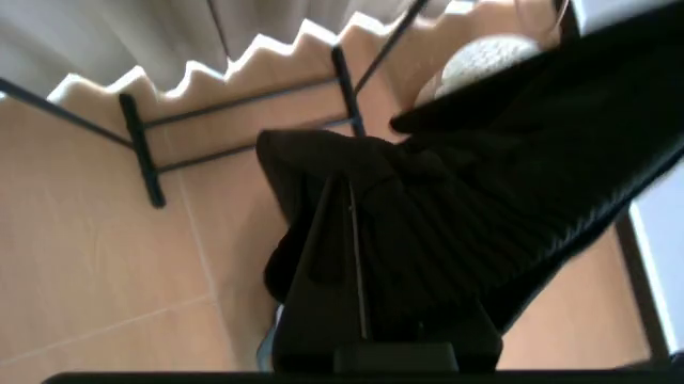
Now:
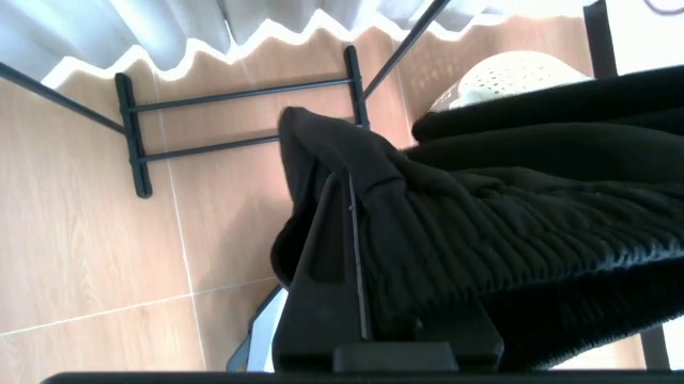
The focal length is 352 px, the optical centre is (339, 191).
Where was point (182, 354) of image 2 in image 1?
[210, 351]
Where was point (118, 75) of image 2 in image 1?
[122, 96]
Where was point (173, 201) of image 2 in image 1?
[186, 208]
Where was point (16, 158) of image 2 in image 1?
[33, 183]
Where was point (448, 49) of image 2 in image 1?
[427, 40]
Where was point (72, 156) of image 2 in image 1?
[85, 176]
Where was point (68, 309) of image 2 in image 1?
[99, 320]
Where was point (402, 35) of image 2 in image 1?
[384, 32]
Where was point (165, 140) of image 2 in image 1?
[172, 152]
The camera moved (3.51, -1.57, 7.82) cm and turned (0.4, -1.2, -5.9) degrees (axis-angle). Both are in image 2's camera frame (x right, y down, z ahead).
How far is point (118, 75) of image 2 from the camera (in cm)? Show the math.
Same point in image 1: (122, 96)
Lens distortion: small
With the camera's turn undone = (122, 96) rotated by (-0.4, 1.2, 5.9) degrees = (143, 79)
Disparity in x = 143 − 118 = 25 px
Pixels from centre = 143 − 339 = -196 px
Depth = (focal length × move right − pixels from centre × move ahead) ÷ disparity = (352 × 3.51 − (-196) × 7.82) ÷ 25 = (1235.52 − (-1532.72)) ÷ 25 = 2768.24 ÷ 25 = 110.7 cm
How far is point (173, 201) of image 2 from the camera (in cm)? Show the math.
Same point in image 1: (186, 208)
Lens distortion: small
With the camera's turn undone = (186, 208) rotated by (-0.4, 1.2, 5.9) degrees = (194, 195)
Disparity in x = 194 − 173 = 21 px
Pixels from centre = 194 − 339 = -145 px
Depth = (focal length × move right − pixels from centre × move ahead) ÷ disparity = (352 × 3.51 − (-145) × 7.82) ÷ 21 = (1235.52 − (-1133.9)) ÷ 21 = 2369.42 ÷ 21 = 112.8 cm
